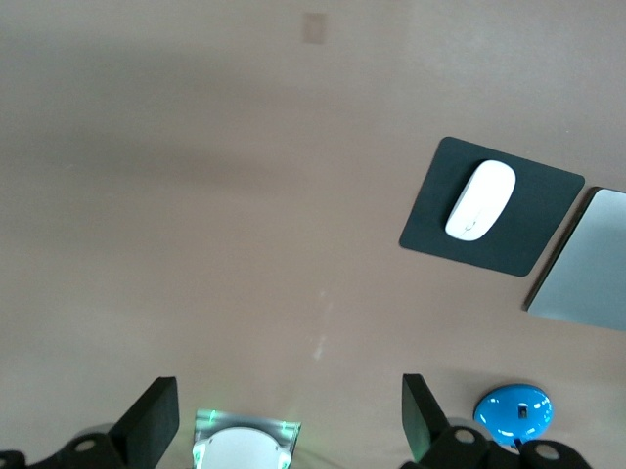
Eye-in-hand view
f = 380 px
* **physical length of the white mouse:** 0.11 m
